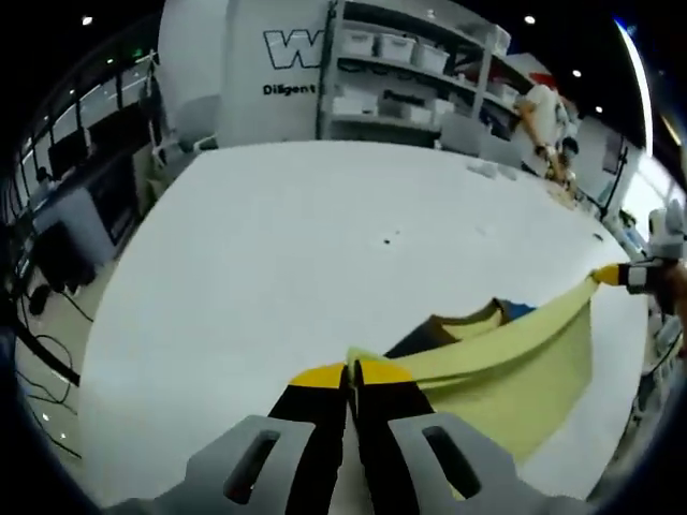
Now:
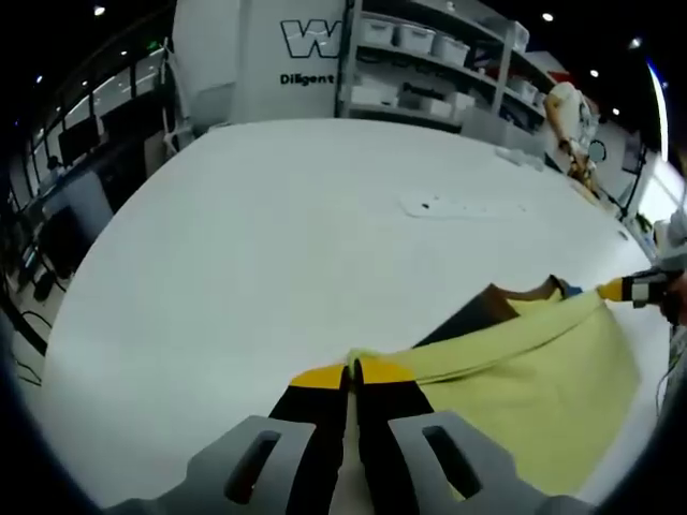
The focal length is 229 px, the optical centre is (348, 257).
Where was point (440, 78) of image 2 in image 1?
[420, 84]
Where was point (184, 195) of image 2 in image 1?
[191, 232]
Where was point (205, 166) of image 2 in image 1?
[204, 200]
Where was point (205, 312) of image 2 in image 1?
[233, 334]
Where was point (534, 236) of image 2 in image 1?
[489, 255]
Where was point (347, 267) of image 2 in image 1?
[329, 296]
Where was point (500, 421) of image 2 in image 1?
hidden
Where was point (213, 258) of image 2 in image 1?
[230, 292]
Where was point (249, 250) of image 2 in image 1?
[257, 285]
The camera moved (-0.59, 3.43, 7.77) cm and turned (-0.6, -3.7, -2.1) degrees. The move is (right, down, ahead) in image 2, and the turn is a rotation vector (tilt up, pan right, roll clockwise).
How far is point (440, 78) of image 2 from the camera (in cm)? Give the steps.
Match in image 1: (420, 84)
Lens distortion: too large to triangulate
Estimated depth ≈ 186.2 cm
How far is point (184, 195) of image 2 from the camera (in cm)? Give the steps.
Match in image 1: (191, 232)
Lens distortion: too large to triangulate
Estimated depth ≈ 26.3 cm
